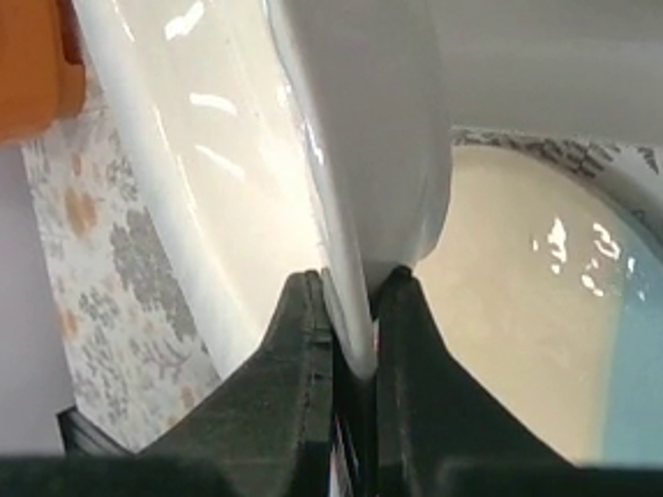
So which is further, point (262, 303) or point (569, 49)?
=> point (262, 303)
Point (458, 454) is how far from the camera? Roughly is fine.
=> roughly 8 centimeters
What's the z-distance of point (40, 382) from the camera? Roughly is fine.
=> roughly 98 centimeters
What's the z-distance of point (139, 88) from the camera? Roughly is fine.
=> roughly 23 centimeters
